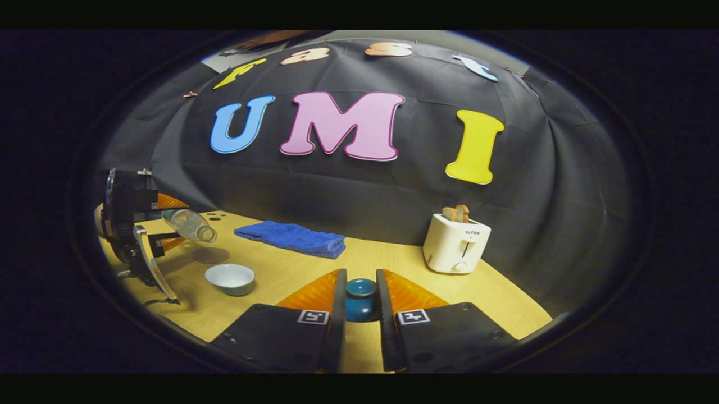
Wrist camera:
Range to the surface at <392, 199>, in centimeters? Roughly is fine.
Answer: 50
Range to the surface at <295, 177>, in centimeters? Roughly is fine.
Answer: 51
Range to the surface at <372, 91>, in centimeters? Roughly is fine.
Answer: 39
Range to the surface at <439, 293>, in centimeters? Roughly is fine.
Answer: 27
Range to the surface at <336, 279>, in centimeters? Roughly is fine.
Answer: 12
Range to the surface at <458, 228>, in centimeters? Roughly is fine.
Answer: 32
